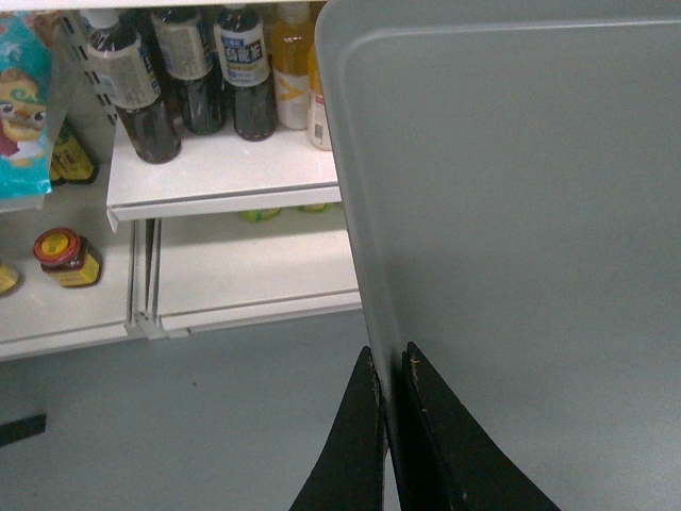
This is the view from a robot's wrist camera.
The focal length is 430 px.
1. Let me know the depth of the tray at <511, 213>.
roughly 12.6 centimeters
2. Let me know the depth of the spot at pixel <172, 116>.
roughly 66.0 centimeters
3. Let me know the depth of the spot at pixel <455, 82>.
roughly 15.2 centimeters
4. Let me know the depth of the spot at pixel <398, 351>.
roughly 10.2 centimeters
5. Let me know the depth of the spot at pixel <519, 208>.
roughly 12.8 centimeters
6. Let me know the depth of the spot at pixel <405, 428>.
roughly 8.6 centimeters
